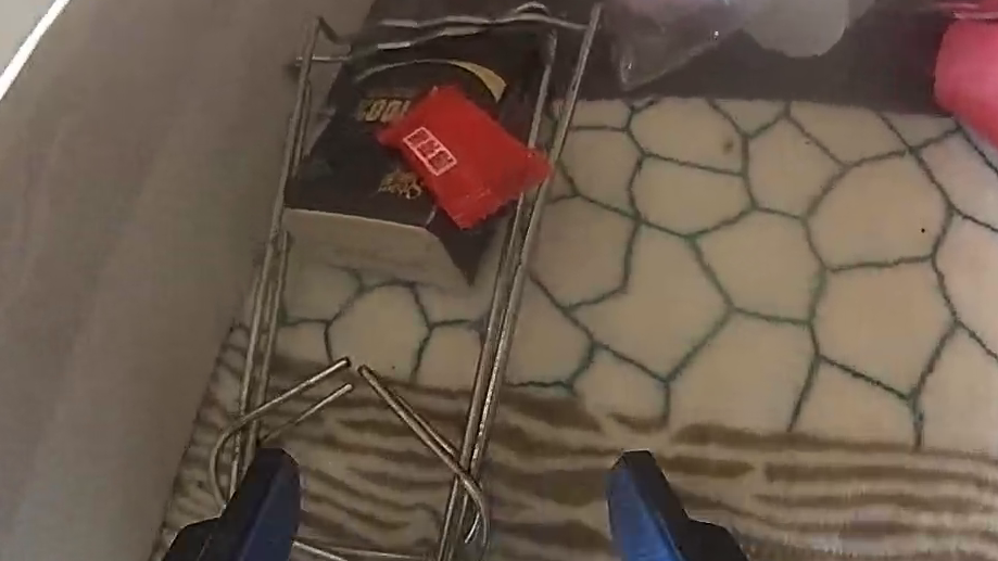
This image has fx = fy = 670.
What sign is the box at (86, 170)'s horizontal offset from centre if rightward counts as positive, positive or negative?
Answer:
negative
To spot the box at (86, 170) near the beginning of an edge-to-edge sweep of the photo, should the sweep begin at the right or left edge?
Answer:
left
